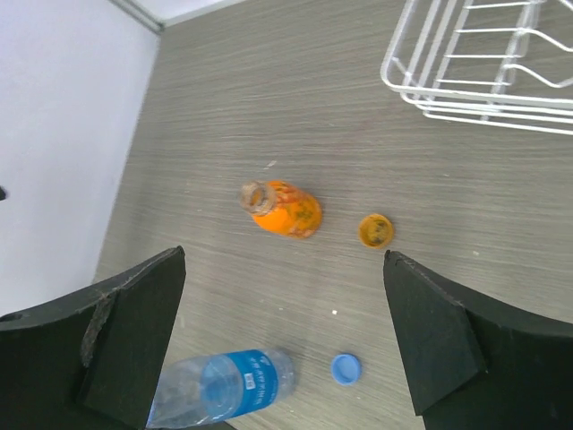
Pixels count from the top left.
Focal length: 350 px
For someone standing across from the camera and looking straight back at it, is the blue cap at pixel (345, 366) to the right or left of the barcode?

Left.

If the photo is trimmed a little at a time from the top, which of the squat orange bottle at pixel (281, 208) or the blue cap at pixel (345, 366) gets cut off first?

The squat orange bottle.

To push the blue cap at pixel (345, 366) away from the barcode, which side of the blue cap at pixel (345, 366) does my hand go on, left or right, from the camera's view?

Left.

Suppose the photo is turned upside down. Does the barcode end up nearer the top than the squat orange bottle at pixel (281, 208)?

Yes.

